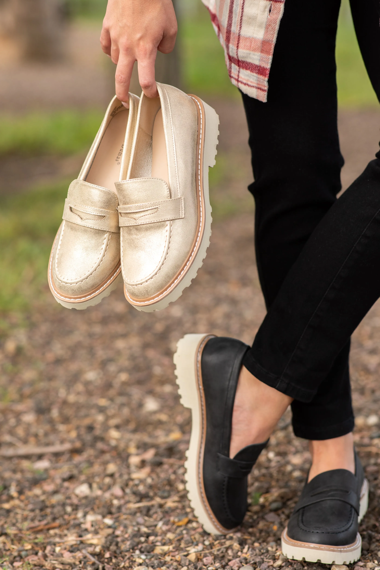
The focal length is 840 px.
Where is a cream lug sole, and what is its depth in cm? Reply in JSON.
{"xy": [208, 218], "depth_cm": 103.0}
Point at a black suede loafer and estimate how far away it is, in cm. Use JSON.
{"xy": [213, 430], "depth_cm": 107.7}
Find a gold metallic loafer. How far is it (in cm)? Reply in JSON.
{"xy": [166, 198], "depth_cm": 100.2}
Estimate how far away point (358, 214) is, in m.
0.940
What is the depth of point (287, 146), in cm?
100.7
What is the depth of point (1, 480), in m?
1.298
